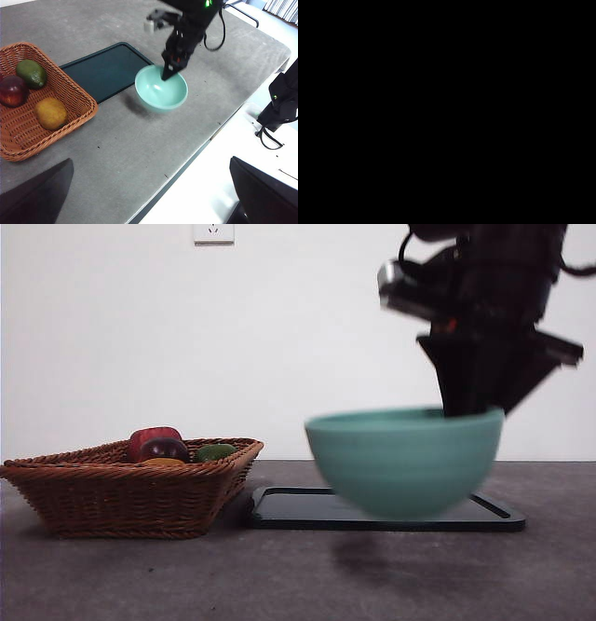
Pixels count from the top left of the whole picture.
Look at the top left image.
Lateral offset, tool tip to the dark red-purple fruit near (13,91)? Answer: 28.9 cm left
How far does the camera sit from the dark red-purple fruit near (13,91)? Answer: 43.8 cm
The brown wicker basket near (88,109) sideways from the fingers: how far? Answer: 13.5 cm left
